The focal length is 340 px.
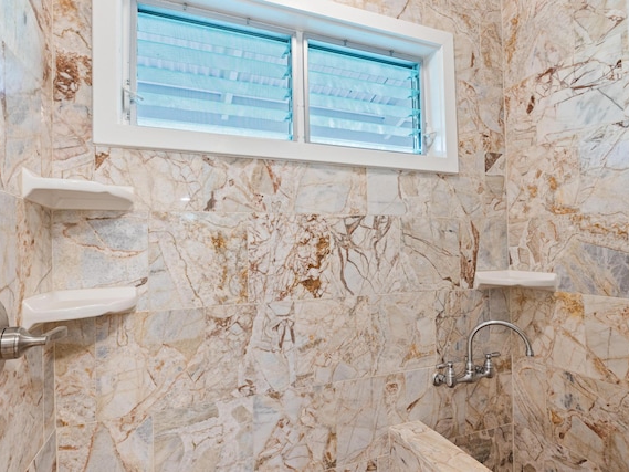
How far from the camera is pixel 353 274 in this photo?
1.33 meters

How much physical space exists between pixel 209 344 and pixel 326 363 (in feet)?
1.43

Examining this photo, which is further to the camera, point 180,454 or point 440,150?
point 440,150

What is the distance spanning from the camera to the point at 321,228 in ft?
4.24

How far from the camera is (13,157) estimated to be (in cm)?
77

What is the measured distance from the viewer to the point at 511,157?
1.62 metres

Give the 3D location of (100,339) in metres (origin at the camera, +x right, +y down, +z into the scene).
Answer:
(-0.65, 0.32, 1.02)

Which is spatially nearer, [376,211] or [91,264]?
[91,264]

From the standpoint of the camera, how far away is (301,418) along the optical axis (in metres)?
1.23

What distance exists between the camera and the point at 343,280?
131 cm

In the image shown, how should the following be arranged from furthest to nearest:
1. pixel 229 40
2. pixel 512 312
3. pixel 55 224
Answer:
pixel 512 312 → pixel 229 40 → pixel 55 224

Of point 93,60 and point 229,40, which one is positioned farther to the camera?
point 229,40

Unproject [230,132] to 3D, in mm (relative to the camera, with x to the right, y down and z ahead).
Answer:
(-325, -400, 1305)

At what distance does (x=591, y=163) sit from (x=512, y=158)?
332 millimetres

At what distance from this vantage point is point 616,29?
49.1 inches

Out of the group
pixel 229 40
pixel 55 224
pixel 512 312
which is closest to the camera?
pixel 55 224

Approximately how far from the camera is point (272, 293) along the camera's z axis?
3.98 ft

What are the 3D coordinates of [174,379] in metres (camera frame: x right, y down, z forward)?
(-0.45, 0.46, 1.09)

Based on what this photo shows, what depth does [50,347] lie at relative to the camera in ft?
3.16

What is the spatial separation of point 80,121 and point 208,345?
0.81 meters

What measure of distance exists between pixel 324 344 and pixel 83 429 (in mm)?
793

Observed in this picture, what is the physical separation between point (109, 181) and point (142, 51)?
0.52 meters

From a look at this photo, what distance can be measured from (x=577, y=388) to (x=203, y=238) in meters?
1.52
